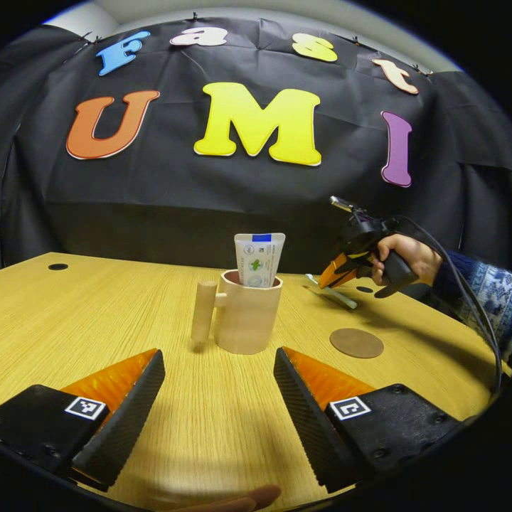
> the white toothpaste tube how wide
A rough figure will do.
approx. 4 cm
> Which one is farther, camera-wise: the pale wooden cup or the round brown coaster?
the round brown coaster
> hey which is further back, the toothbrush or the white toothpaste tube
the toothbrush
> what depth is the wooden table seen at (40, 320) at
A rough figure will do.
approx. 21 cm
> Roughly how far is the white toothpaste tube seen at (259, 257) from the pale wooden cup seen at (247, 316) in the actual scene? A rough figure will do.
approx. 7 cm
